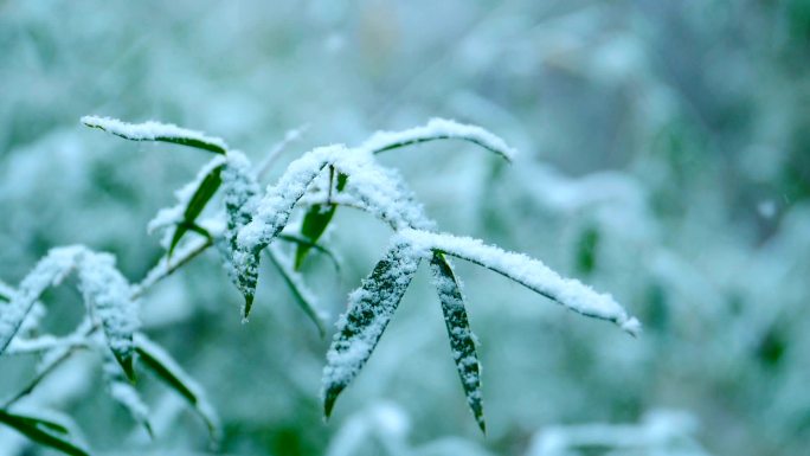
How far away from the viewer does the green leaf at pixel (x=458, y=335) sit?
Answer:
17.6 in
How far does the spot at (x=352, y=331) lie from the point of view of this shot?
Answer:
17.7 in
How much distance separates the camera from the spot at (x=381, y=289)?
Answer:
17.7 in
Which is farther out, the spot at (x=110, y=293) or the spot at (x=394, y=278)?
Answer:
The spot at (x=110, y=293)
